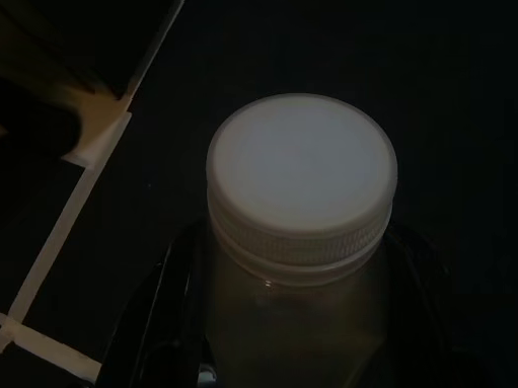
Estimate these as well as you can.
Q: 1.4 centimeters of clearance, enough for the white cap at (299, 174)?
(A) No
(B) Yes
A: A
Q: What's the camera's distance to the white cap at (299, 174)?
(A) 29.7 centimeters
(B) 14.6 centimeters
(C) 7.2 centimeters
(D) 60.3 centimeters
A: C
